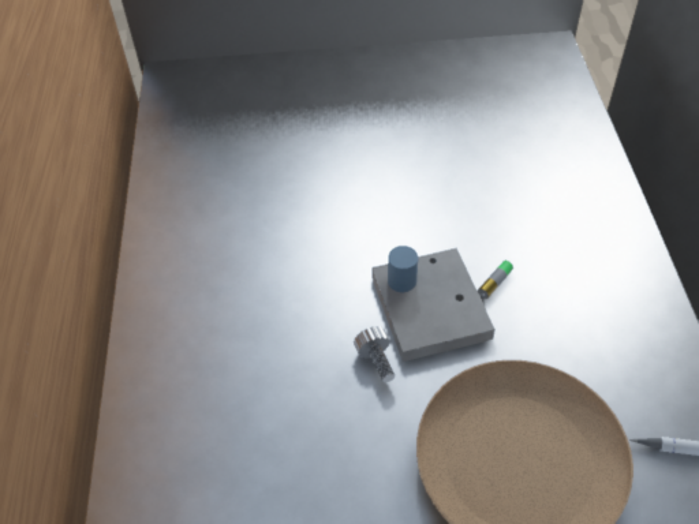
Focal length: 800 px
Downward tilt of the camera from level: 51°
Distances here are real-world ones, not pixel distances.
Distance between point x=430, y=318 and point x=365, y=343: 11cm
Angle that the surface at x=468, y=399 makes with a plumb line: 68°
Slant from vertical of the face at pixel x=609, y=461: 63°
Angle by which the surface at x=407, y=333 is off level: 0°
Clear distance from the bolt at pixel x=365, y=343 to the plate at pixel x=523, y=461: 6cm
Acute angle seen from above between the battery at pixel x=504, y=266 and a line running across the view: 50°
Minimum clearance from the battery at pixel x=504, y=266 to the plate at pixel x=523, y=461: 13cm
